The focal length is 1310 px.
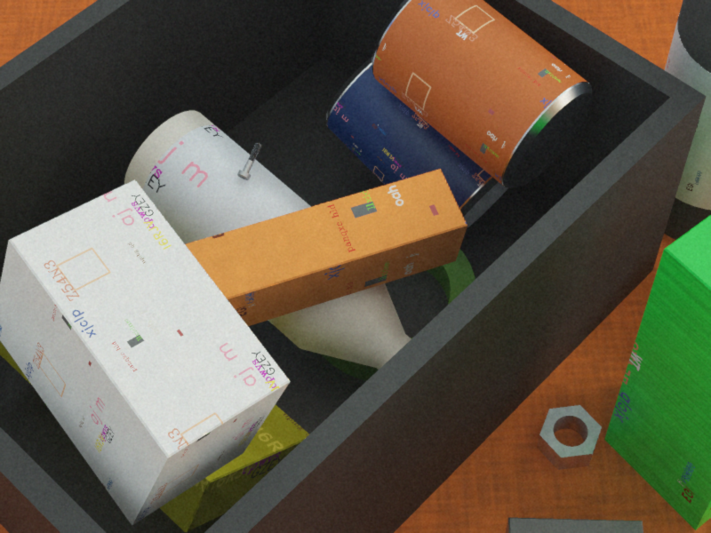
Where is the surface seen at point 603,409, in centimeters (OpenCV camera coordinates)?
(15.0, 8.7, 79.3)

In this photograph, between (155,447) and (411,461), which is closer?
(155,447)

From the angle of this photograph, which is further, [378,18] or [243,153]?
[378,18]

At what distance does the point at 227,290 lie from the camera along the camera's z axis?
67.9cm

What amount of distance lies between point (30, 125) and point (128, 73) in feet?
0.239

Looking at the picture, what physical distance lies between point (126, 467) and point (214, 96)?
357 mm

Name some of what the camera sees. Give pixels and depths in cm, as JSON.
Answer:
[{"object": "nut", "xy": [572, 422], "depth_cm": 77.8}]

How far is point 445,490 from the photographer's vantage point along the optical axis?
765 mm

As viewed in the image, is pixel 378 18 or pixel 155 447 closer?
pixel 155 447

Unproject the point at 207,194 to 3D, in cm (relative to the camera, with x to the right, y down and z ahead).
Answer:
(-8.6, -4.2, 76.0)

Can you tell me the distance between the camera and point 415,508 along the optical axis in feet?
2.477

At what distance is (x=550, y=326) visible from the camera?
74.3 cm

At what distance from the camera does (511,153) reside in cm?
70.7

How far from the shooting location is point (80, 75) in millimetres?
762

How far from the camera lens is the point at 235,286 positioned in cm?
68.0

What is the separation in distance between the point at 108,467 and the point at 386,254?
0.629 feet

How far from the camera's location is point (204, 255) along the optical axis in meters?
0.687

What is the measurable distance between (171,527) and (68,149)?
0.773ft
